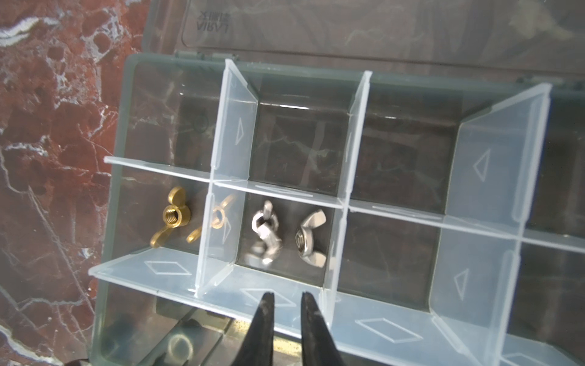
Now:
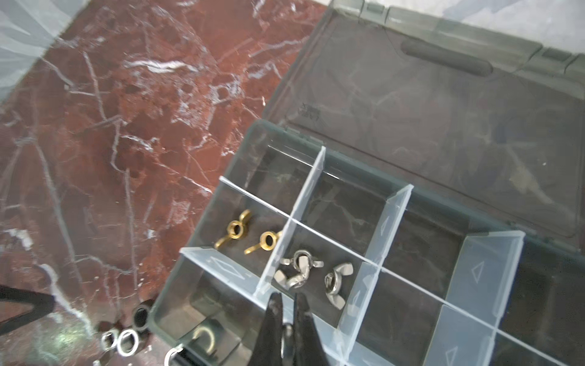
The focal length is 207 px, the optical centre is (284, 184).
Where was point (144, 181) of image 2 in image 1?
[54, 195]
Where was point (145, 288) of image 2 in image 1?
hidden
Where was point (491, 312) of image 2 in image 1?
[510, 216]
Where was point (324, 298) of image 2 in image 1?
[301, 261]
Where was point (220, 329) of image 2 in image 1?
[197, 329]
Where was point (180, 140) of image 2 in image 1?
[75, 128]
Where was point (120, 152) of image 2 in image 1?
[13, 170]
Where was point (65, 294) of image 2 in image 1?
[26, 345]
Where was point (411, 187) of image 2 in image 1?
[368, 77]
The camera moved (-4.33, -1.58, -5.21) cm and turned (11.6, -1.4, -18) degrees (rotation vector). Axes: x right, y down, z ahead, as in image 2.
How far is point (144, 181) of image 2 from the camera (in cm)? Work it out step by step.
In image 1: (54, 195)
Lens distortion: small
Without the rotation = (54, 195) rotated by (-11.6, 1.4, 18) degrees = (67, 166)
Disparity in x = 67 − 144 = -77 px
Pixels from centre = 67 − 284 = -217 px
Depth = (focal length × move right − pixels from centre × move ahead) / disparity = (207 × (-4.33) − (-217) × (-5.21)) / (-77) = (-896.31 − 1130.57) / (-77) = -2026.88 / (-77) = 26.3 cm
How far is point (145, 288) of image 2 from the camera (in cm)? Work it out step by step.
In image 1: hidden, so can't triangulate
Depth ≈ 23.1 cm
